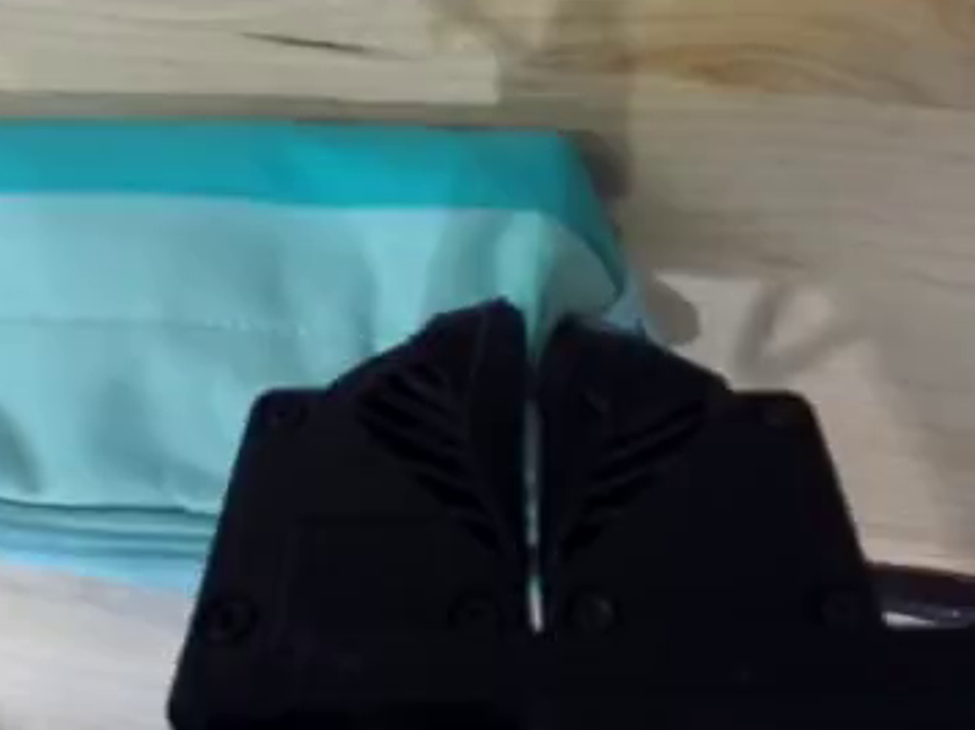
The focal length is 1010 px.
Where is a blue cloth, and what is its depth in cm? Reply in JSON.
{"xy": [78, 278], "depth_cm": 23.2}
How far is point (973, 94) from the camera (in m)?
0.216
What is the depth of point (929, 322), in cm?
25.0
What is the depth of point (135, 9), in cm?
24.3
